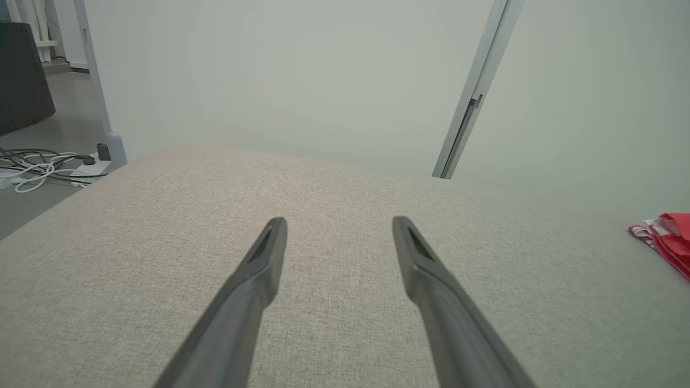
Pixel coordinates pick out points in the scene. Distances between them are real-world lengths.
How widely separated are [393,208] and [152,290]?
27.7 centimetres

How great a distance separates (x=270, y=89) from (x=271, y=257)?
74.3cm

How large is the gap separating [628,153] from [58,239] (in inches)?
51.14

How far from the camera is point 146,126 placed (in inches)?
31.06

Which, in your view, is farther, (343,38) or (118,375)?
(343,38)

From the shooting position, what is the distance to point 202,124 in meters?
0.783

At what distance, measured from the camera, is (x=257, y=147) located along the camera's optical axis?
0.810 metres

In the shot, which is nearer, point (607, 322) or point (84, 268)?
point (84, 268)

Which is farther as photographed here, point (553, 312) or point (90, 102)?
point (90, 102)

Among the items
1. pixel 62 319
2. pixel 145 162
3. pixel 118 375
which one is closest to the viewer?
pixel 118 375

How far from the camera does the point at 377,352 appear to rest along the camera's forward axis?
0.191 metres

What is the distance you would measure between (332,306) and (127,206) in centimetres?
26.2

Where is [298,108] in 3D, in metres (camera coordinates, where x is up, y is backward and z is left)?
(0.241, -0.760, 0.129)

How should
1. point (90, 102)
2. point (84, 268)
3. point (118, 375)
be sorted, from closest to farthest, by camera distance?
1. point (118, 375)
2. point (84, 268)
3. point (90, 102)

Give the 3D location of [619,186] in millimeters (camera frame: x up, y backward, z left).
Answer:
(28, -847, -915)

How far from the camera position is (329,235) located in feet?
0.955

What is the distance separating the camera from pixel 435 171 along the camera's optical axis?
848 millimetres

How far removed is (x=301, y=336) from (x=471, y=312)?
163 millimetres

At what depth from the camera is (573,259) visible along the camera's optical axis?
1.056 feet

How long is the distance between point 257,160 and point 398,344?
1.220 feet

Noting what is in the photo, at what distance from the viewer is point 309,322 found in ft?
0.663

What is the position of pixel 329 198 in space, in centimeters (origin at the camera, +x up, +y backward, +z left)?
(-0.7, -36.3, 2.1)

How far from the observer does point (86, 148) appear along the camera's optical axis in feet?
4.168
